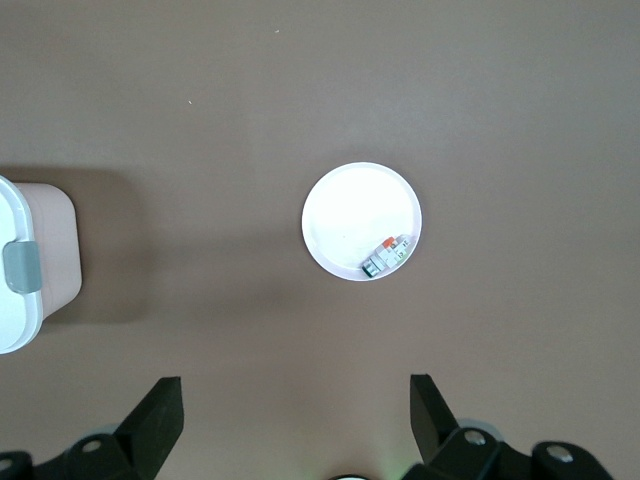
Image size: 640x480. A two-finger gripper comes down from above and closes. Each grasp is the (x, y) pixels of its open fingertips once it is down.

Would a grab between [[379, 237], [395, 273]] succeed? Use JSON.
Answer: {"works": true}

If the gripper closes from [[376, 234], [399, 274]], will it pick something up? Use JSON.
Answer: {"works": true}

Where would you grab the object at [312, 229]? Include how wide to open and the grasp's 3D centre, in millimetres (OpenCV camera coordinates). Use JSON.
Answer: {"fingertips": [[373, 234], [398, 277]], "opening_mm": 82, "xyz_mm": [101, 23, 617]}

